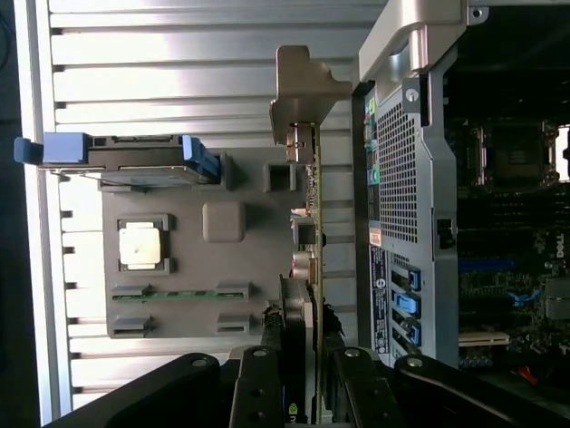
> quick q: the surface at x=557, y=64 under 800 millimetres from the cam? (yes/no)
Yes
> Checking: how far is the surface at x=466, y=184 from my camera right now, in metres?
It's about 0.388 metres away.
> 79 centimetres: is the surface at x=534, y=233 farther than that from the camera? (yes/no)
No
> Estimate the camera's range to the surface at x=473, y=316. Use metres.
That's 0.391 metres.
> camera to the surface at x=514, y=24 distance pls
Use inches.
About 10.8 inches from the camera.
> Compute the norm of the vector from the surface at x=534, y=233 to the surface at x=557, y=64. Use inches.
Somewhere around 7.0 inches.
